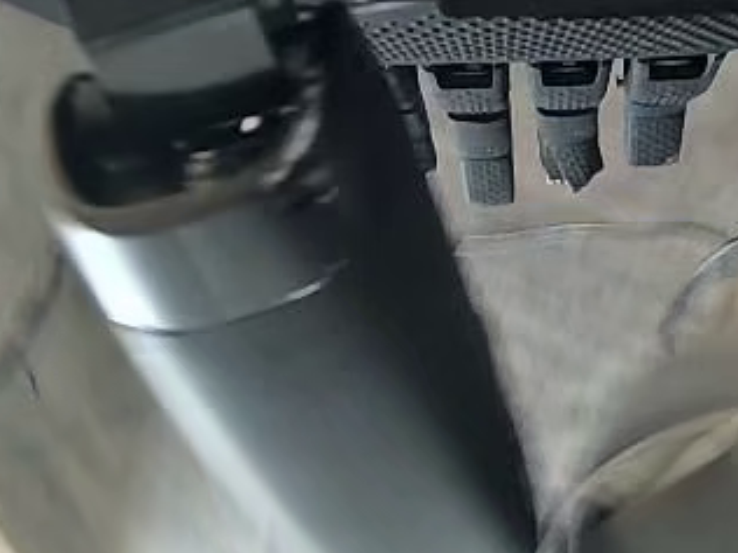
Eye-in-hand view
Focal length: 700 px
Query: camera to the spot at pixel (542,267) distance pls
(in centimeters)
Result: 65.3 centimetres
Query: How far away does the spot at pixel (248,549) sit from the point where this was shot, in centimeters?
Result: 99.6 centimetres
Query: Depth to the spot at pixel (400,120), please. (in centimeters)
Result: 7.1 centimetres
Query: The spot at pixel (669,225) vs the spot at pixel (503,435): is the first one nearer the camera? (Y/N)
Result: N
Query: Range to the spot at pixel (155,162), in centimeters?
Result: 6.6 centimetres
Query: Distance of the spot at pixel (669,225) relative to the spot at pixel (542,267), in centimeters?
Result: 12.9 centimetres
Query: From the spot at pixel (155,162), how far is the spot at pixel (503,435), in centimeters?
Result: 5.2 centimetres
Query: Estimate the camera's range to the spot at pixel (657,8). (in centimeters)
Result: 6.0 centimetres
